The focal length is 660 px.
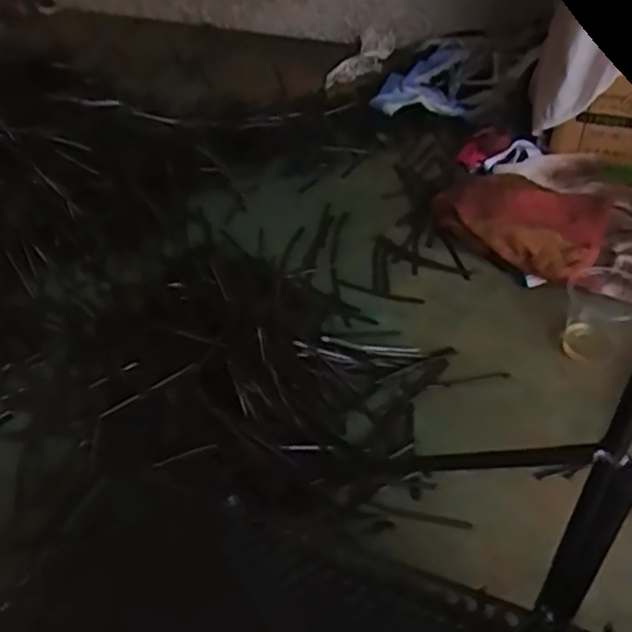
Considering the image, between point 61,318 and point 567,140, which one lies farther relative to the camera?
point 567,140

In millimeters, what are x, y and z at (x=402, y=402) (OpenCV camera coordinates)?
(77, 77, 586)

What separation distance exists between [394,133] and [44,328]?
537 millimetres

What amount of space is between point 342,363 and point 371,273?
5.74 inches

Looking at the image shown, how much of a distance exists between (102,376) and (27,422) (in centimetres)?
7.6

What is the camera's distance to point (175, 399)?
0.570 m

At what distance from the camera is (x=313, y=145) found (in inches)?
35.25

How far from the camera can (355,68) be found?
1017mm

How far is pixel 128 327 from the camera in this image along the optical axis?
0.654 meters

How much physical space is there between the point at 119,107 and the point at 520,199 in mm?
479

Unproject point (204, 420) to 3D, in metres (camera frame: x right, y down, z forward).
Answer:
(-0.092, 0.087, 0.547)

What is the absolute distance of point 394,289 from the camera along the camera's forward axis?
706 millimetres

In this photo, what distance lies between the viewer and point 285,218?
78.4 cm

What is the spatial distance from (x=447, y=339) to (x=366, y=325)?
0.081 meters

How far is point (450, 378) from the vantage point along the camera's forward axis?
0.610 meters

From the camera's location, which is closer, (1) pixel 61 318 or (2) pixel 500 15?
(1) pixel 61 318

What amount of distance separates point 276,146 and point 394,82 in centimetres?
24.0

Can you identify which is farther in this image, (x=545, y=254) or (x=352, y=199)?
(x=352, y=199)

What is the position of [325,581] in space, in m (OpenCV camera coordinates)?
(0.006, 0.166, 0.413)

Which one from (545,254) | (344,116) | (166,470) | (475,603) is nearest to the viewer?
(475,603)

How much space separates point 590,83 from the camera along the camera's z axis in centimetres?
71.7

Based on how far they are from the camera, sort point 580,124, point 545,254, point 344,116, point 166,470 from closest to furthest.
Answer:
point 166,470 → point 545,254 → point 580,124 → point 344,116

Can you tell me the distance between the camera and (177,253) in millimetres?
771
